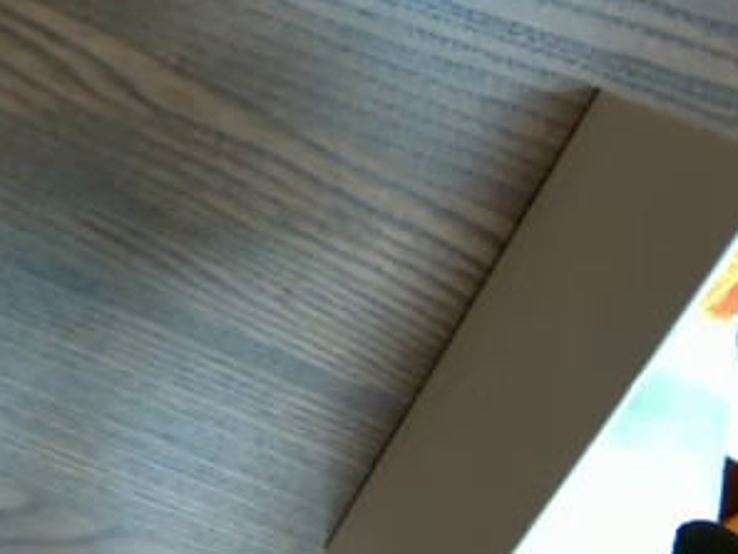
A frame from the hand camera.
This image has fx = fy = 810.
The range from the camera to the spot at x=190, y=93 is 235 mm.
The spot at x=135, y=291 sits 256 mm from the camera.
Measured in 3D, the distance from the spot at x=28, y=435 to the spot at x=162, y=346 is 59 mm.
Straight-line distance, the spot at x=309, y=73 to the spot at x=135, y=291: 89 mm.
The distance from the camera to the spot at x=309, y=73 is 238 mm.
